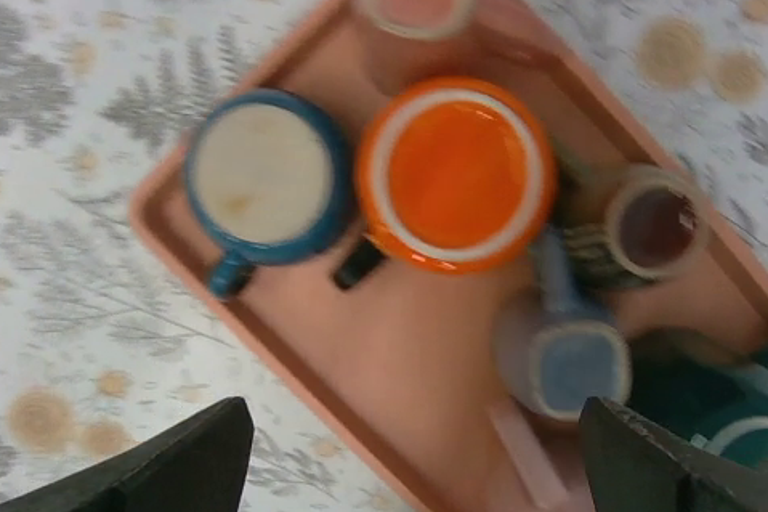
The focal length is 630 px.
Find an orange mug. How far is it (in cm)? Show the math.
Location: (456, 161)
Edge pixels: (356, 188), (553, 162)
Apparent size = √((553 − 356)² + (188 − 162)²) = 199 px
Physical size ≈ 8.3 cm
Distance from the camera = focal length × physical size / apparent size = 630 × 8.3 / 199 = 26.3 cm
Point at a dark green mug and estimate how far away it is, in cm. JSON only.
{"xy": [723, 398], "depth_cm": 25.8}
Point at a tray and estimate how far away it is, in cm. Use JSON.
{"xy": [406, 406], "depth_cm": 36.7}
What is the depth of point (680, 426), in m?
0.258
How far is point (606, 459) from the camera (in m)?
0.130
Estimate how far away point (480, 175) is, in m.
0.263
